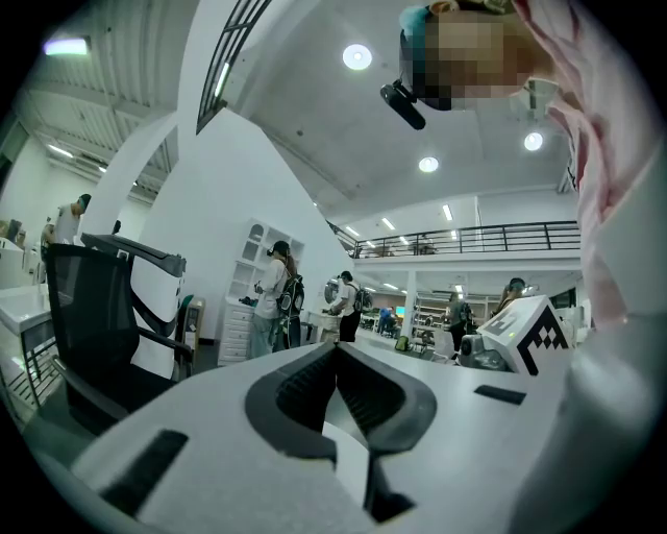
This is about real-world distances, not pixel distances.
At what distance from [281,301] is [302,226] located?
1.62m

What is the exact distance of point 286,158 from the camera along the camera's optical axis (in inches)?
208.42

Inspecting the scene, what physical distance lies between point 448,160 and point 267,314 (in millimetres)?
6302

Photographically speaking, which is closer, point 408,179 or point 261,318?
point 261,318

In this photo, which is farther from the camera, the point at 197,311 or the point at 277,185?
the point at 277,185

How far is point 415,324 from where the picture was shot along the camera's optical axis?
4.24 m

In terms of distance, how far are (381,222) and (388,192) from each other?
1.61 meters

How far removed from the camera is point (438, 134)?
10.476ft

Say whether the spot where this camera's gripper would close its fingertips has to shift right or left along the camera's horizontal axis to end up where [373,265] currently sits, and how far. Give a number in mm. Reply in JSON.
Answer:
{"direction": "right", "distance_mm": 1425}

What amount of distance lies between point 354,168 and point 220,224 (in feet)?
17.63

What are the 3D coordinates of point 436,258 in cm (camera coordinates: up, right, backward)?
(20.7, 287.0, -389.0)

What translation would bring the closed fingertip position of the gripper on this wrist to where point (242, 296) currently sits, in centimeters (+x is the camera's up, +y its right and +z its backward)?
(-36.8, -122.4, -182.4)

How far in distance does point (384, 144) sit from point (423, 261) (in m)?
3.91

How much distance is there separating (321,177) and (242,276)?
5.67 m

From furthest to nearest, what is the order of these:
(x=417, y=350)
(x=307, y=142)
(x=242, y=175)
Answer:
(x=307, y=142) > (x=417, y=350) > (x=242, y=175)

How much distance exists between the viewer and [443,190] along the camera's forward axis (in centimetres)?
470.0

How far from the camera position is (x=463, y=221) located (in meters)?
5.79

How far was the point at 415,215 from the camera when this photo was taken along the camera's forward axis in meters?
6.39

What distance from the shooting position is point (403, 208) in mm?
5717

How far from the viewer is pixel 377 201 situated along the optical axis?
20.467ft

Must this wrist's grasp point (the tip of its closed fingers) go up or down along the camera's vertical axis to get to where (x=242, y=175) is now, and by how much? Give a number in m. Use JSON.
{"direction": "up", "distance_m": 1.424}

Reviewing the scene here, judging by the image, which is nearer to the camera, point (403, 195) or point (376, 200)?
point (403, 195)

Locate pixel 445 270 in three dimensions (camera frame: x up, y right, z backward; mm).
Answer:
(-139, 3099, -3767)

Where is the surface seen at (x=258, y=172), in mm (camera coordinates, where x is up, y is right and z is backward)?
(1505, -1186, -2190)

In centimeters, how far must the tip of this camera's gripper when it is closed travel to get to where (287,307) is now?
157.8

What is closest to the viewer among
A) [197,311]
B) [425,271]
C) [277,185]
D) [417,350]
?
[197,311]

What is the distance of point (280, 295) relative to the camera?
160.7 cm
